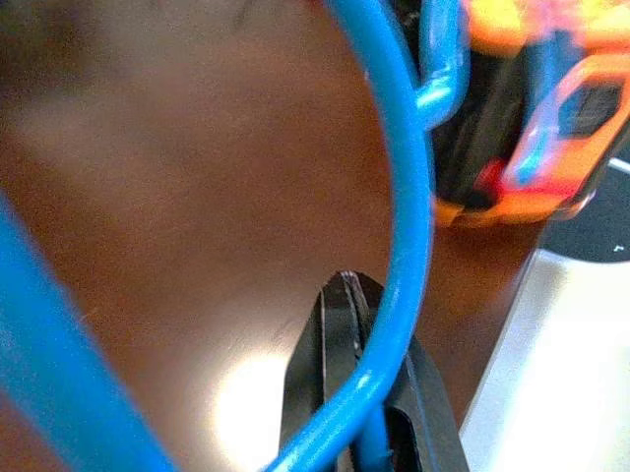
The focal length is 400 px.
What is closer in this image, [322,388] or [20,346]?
[20,346]

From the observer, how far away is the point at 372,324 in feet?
0.257

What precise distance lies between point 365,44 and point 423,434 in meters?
0.061

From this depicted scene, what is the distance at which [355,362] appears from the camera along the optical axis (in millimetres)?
72

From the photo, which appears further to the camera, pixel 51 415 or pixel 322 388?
pixel 322 388

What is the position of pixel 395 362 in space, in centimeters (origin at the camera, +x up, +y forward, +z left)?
(-2.1, 6.3, -1.3)

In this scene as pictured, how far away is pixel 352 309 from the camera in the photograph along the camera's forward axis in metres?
0.082

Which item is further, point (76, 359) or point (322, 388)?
point (322, 388)

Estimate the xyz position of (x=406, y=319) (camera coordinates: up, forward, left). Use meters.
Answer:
(-0.014, 0.065, -0.015)

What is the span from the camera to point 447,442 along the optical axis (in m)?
0.063

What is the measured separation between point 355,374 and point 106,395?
0.116 ft

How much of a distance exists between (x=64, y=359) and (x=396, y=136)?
0.054 meters

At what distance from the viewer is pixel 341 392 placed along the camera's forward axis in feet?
0.205

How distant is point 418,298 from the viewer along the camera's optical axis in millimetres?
66

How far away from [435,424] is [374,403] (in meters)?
0.013

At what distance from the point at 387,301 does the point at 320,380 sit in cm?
1.9

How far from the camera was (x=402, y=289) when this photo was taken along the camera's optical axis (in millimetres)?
66

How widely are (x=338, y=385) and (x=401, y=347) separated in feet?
0.043

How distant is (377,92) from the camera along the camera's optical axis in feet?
0.200

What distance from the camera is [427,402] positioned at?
0.068m

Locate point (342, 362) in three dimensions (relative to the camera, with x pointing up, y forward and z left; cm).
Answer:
(-2.4, 7.2, -0.5)
